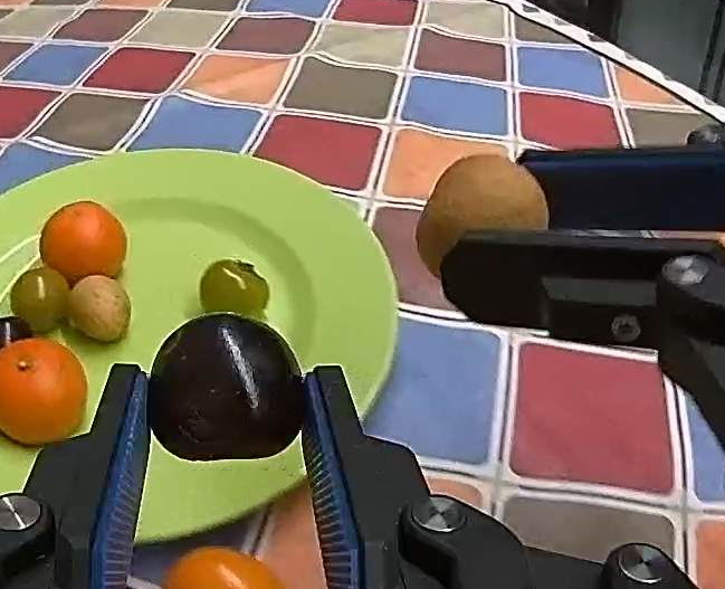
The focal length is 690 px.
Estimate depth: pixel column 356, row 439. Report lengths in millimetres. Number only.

105

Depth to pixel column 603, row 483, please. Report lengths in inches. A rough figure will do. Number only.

10

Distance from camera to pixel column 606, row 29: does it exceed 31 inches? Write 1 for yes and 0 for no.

1

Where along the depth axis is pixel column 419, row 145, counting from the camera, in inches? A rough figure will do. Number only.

16

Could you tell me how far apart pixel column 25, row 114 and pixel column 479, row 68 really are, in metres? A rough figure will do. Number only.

0.32

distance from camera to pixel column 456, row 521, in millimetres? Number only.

85

